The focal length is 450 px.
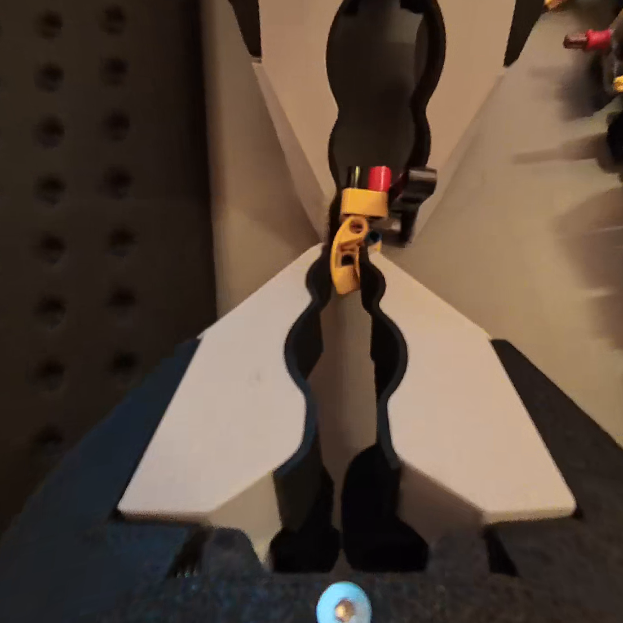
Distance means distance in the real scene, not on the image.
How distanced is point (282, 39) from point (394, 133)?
7.0 centimetres

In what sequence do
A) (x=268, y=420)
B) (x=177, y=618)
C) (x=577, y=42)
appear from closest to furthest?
(x=177, y=618), (x=268, y=420), (x=577, y=42)

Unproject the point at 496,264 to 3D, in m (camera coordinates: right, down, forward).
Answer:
(0.072, -0.018, 0.168)

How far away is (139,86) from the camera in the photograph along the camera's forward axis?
0.170 meters

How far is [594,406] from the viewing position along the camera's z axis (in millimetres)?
157

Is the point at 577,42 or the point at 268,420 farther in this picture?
the point at 577,42

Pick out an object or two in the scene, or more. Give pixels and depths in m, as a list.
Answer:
- assembly [362, 203]: 0.142 m
- black perforated strip [46, 109]: 0.171 m

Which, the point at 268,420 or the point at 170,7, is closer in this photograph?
the point at 268,420

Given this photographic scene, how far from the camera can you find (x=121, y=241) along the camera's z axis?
16.3 cm

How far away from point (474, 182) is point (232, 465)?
0.486ft

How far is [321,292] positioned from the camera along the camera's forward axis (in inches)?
4.74

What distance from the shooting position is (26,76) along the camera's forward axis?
174mm

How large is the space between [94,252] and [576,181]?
0.181 meters

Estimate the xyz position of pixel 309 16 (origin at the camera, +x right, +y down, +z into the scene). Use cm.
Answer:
(0.0, -7.9, 12.0)

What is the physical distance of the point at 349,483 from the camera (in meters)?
0.163

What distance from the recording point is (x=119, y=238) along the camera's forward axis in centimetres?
16.3

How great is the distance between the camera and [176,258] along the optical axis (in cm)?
16.4

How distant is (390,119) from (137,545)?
169mm
